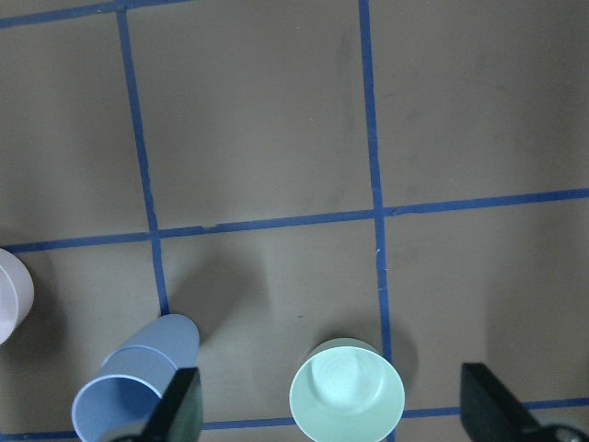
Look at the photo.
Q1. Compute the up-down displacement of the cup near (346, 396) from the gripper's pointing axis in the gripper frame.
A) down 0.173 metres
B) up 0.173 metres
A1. A

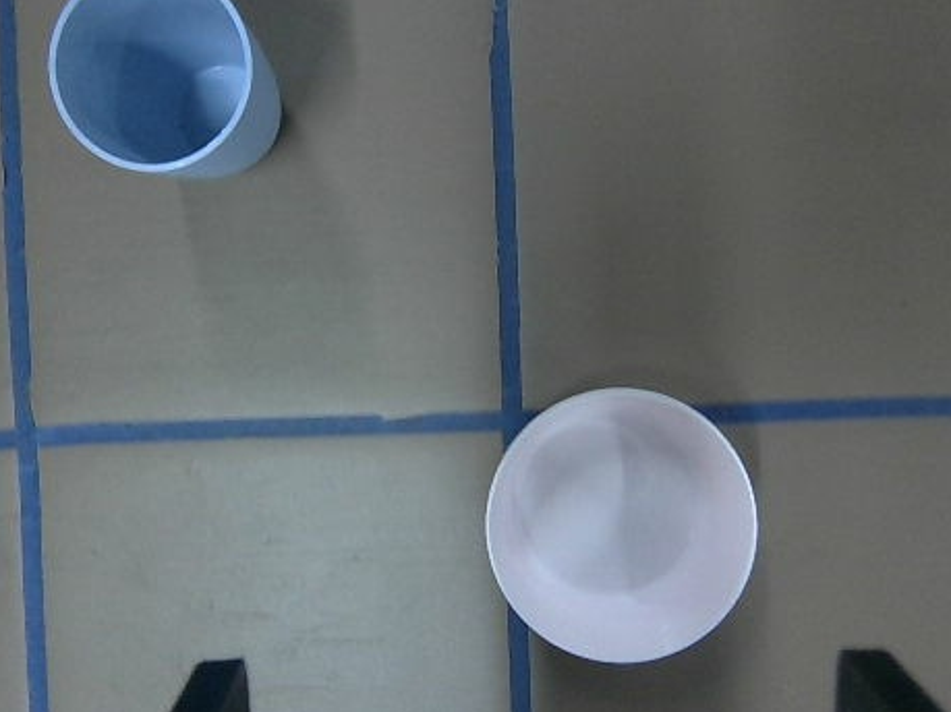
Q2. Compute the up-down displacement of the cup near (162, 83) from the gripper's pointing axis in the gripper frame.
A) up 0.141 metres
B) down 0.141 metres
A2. A

